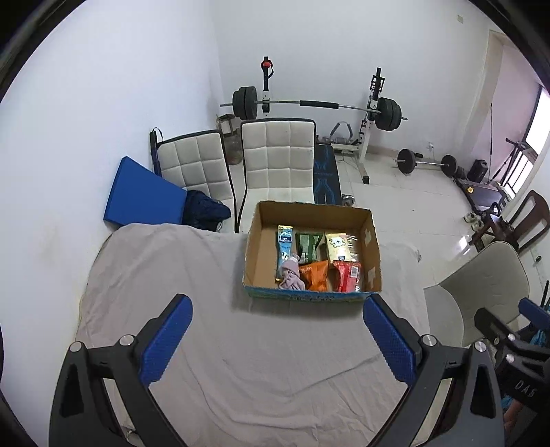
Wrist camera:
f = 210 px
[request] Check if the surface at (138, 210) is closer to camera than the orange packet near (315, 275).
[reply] no
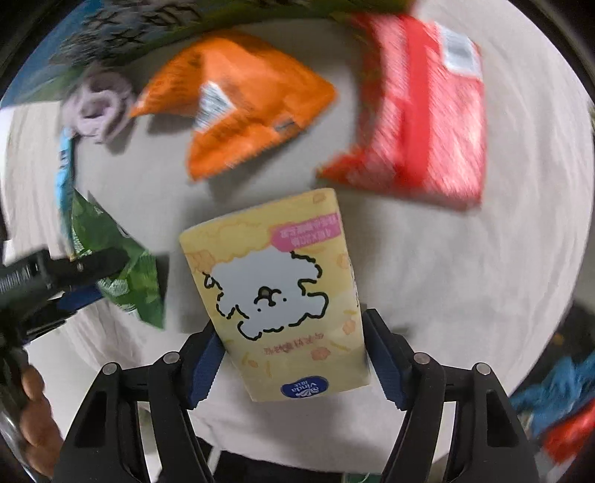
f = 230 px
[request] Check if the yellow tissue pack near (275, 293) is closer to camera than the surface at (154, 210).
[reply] yes
